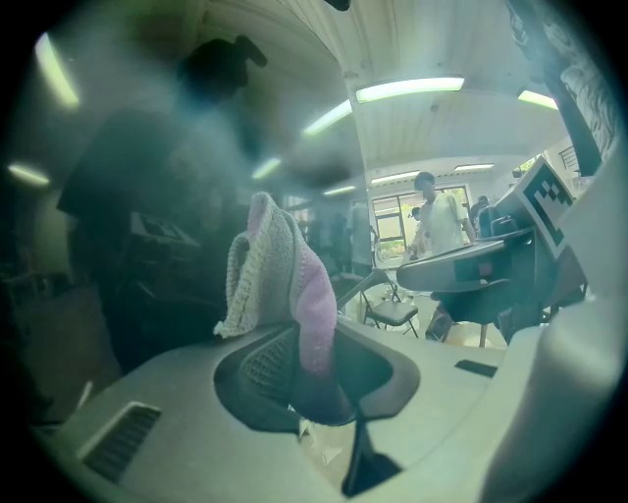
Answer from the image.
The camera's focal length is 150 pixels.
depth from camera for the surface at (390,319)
~1261 mm.
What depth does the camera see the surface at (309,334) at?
~99 mm.
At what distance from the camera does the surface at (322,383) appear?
~95 mm.
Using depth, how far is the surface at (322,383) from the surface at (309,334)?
~48 mm.
